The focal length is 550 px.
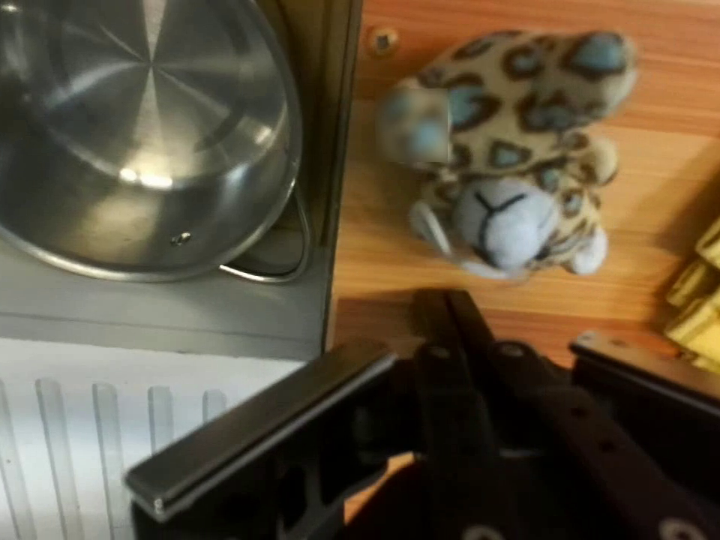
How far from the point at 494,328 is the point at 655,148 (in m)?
0.07

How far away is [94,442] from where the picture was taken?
0.20m

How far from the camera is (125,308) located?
0.634 ft

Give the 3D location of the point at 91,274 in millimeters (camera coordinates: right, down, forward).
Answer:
(-99, 2, 202)

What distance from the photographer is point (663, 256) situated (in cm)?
16.2

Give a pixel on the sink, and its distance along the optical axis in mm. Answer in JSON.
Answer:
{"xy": [46, 292], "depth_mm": 195}

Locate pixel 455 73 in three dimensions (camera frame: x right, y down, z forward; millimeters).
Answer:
(22, -46, 128)

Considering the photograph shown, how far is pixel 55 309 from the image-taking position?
0.19 metres

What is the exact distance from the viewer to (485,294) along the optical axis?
16.9cm

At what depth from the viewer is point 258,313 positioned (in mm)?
199

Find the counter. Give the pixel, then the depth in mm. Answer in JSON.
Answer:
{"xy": [698, 83], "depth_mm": 139}

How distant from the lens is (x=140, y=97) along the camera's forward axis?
221 mm

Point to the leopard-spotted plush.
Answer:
(504, 150)

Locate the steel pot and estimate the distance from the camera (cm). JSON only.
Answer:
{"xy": [99, 150], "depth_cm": 22.5}

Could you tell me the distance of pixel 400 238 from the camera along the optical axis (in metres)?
0.16

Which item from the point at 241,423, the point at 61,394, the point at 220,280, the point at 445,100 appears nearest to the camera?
the point at 241,423

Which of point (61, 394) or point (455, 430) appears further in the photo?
point (61, 394)

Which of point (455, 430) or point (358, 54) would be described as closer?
point (455, 430)

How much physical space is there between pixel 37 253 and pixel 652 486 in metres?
0.20

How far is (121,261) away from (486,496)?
0.568ft

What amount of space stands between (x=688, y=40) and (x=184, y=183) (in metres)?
0.18
